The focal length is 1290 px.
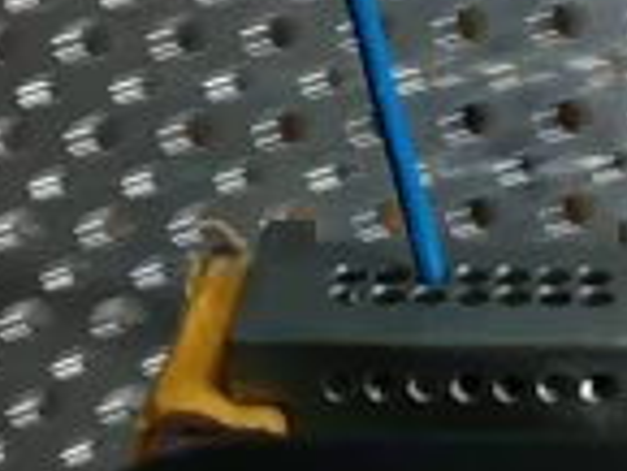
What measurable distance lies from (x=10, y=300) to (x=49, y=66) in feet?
0.170

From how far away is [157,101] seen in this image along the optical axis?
0.278 meters

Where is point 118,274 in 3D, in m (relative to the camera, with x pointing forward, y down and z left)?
(0.287, 0.008, 0.042)

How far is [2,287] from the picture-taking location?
11.49 inches

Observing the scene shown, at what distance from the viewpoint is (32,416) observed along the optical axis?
298mm

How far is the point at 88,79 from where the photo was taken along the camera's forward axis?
280 mm

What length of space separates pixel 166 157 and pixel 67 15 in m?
0.036

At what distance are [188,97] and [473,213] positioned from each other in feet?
0.213

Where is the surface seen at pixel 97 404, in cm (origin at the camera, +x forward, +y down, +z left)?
(29.3, 3.7, 4.7)

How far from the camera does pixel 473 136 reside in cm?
26.9

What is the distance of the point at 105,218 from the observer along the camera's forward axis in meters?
0.285

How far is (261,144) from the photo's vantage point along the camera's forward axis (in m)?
0.276

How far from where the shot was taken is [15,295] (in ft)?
0.957
